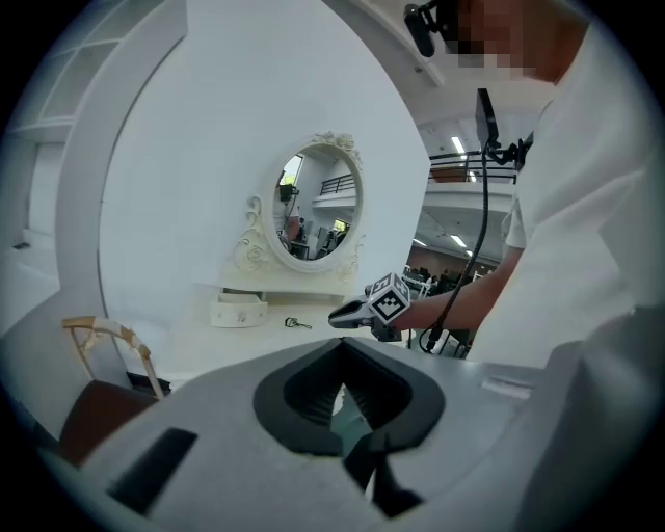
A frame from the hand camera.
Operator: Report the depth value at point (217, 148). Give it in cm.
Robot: Roughly 47.4 cm from the viewpoint.
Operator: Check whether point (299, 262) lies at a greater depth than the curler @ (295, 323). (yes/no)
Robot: yes
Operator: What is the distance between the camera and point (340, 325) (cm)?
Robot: That's 38.4 cm.
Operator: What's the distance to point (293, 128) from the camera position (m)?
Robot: About 0.597 m from the camera.
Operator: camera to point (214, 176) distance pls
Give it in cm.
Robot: 50.9 cm or so.
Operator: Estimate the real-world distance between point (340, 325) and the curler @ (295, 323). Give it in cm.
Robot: Just about 29.7 cm.
